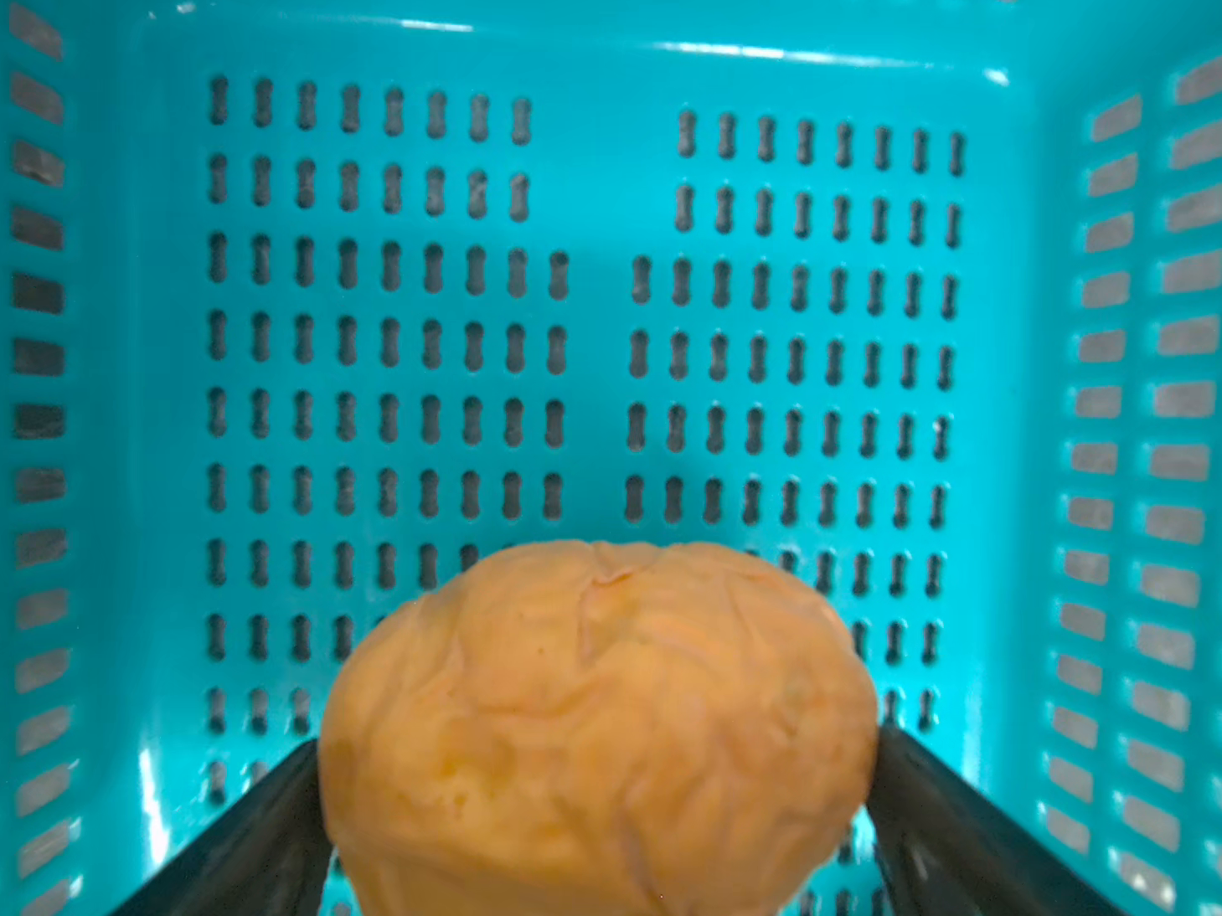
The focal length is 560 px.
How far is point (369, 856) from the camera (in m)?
0.077
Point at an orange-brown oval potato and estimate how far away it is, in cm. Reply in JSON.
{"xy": [601, 734], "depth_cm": 7.7}
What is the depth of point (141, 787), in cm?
12.0
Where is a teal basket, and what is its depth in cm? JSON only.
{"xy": [317, 270], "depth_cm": 11.8}
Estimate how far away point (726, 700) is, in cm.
8.0
